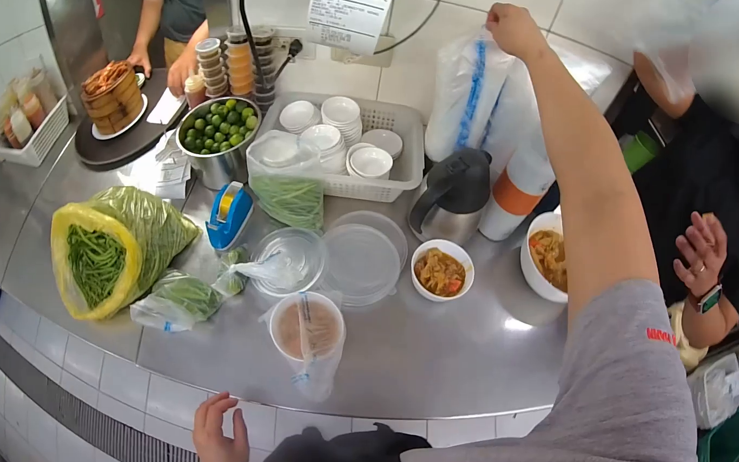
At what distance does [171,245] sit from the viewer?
1.721 feet

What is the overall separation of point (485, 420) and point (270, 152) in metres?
0.590

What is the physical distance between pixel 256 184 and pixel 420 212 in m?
0.266

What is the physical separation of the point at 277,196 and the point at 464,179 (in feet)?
0.983

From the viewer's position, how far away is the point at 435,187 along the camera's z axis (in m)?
0.485

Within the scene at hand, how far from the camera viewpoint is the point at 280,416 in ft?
3.851

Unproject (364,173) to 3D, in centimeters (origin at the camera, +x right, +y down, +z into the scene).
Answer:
(-0.9, -9.9, 57.4)

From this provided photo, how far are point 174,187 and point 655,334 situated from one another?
0.758 meters

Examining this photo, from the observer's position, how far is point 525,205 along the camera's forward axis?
57.4 centimetres

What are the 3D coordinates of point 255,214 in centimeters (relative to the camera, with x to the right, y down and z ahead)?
(-23.3, -2.9, 65.2)

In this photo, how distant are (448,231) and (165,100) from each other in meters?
0.794

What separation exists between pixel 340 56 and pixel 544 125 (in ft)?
1.393

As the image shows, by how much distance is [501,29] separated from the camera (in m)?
0.350

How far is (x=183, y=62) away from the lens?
699mm

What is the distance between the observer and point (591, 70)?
1.382ft

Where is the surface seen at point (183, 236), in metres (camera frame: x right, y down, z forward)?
(-0.344, 0.017, 0.546)

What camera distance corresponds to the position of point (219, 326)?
49.6cm

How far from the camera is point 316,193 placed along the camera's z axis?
545mm
